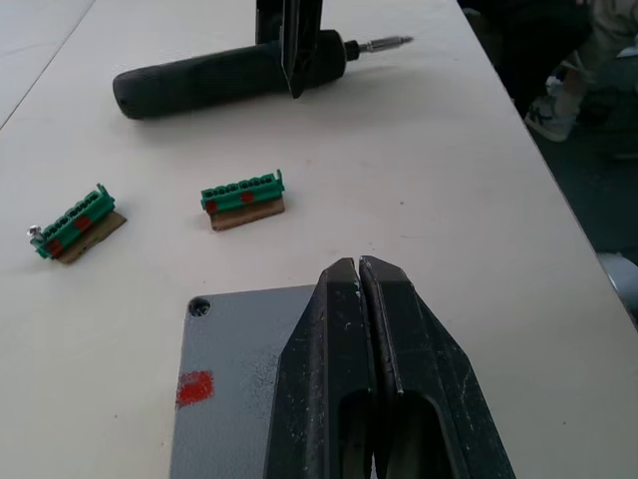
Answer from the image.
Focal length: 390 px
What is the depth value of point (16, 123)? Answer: 27.5cm.
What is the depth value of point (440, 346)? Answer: 6.5cm.
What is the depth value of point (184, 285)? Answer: 19.0cm.
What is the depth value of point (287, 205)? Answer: 22.0cm.
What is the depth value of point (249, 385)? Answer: 10.6cm.
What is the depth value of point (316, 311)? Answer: 7.2cm.
